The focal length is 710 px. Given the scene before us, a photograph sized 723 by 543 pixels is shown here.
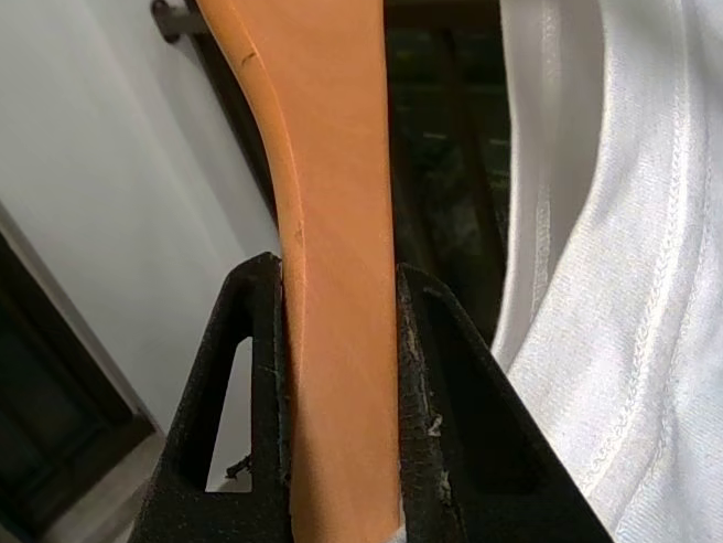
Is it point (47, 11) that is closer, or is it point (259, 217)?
point (47, 11)

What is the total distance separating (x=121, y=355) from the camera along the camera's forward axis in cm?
145.6

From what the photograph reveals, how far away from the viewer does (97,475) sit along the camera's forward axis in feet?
5.012

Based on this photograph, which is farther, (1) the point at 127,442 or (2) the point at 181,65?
(1) the point at 127,442

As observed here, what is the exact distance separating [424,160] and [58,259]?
0.736 metres

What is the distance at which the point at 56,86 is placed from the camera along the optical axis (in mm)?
1226

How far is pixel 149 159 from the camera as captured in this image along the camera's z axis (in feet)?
4.511

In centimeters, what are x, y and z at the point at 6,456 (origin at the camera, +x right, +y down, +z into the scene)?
(-76.3, 39.7, 144.9)

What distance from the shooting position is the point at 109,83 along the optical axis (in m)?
1.286

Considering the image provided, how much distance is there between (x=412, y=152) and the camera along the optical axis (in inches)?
40.75

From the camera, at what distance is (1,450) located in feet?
4.719

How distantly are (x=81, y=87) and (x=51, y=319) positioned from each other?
48.2 cm

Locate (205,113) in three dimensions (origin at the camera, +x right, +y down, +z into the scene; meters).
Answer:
(-0.289, -0.291, 1.311)

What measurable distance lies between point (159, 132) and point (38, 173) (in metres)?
0.233

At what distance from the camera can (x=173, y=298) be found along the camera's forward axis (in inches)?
58.98

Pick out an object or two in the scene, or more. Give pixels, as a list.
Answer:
- wooden hanger [327,177]

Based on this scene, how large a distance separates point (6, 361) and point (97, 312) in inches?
8.77
